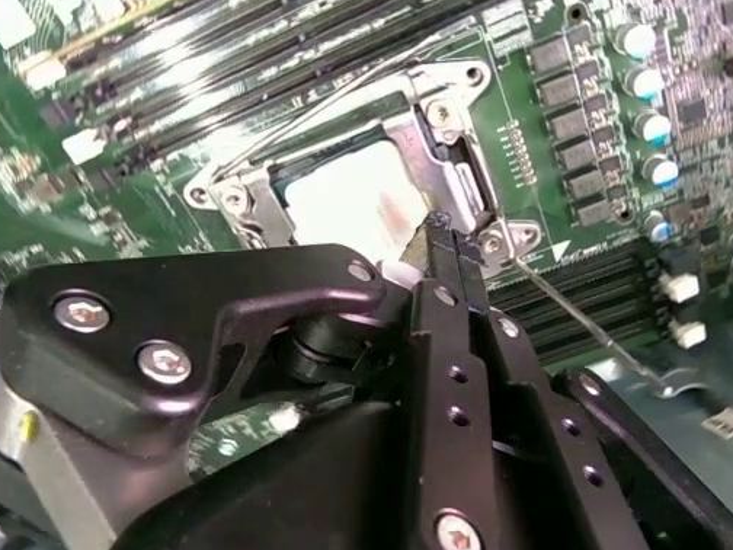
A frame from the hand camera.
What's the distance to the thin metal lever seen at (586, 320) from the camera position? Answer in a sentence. The thin metal lever seen at (586, 320) lies at roughly 20.2 cm from the camera.
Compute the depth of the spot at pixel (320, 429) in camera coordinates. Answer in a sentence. From the lens, the spot at pixel (320, 429) is about 7.8 cm away.
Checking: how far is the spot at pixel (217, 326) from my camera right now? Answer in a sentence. The camera is separated from the spot at pixel (217, 326) by 8.2 cm.
